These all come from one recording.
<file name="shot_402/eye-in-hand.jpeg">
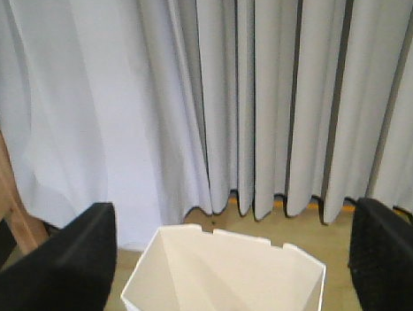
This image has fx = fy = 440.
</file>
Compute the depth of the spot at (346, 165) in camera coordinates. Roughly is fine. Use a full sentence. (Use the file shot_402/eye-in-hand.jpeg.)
The camera's distance to the spot at (346, 165) comes out to 122 cm.
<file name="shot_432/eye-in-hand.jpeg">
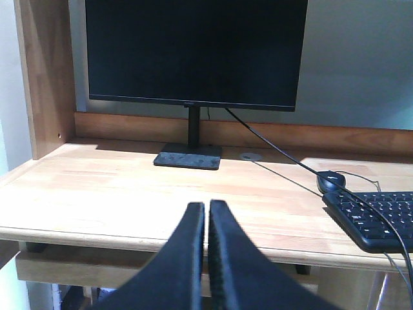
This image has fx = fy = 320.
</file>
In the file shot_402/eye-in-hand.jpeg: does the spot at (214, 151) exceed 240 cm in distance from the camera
No.
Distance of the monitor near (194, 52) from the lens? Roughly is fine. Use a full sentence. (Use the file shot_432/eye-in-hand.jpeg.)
From the lens, the monitor near (194, 52) is about 80 cm away.
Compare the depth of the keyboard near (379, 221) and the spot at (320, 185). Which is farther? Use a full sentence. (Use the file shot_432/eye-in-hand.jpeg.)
Of the pair the keyboard near (379, 221) and the spot at (320, 185), the one farther out is the spot at (320, 185).
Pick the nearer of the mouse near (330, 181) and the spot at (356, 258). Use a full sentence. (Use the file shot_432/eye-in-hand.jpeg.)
Of the mouse near (330, 181) and the spot at (356, 258), the lower depth value goes to the spot at (356, 258).
